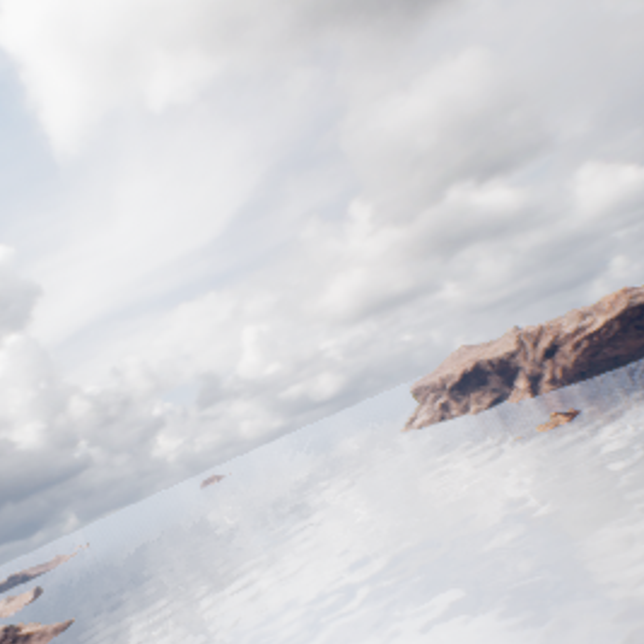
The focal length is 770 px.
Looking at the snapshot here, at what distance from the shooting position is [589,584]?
67.7 metres

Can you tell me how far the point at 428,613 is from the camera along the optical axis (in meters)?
75.0

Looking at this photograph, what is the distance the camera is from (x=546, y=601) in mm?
67366

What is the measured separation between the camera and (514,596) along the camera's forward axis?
7119 centimetres

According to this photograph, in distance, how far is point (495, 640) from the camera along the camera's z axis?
63.1m

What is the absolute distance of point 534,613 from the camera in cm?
6566

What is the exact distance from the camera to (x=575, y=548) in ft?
256
